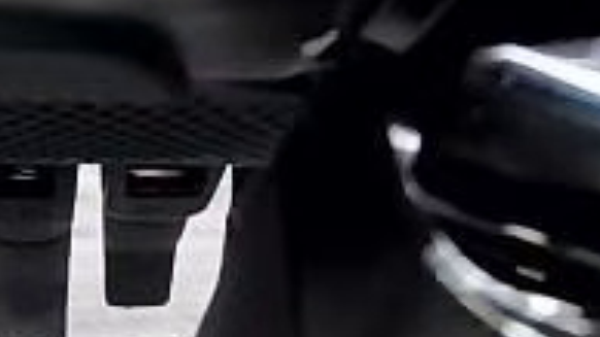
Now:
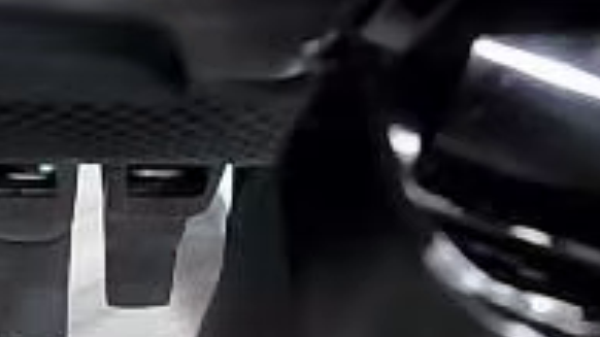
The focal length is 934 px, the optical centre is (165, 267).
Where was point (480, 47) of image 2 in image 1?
moved
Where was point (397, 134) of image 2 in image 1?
moved
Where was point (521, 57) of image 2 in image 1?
moved
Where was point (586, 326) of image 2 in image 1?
on the gripper
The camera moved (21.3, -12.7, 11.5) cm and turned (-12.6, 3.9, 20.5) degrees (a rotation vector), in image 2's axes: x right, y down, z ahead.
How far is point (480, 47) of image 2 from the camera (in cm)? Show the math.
In image 1: it moved, so can't triangulate
Estimated depth ≈ 7.5 cm
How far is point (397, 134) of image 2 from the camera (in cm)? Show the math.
In image 1: it moved, so can't triangulate
Estimated depth ≈ 8.1 cm
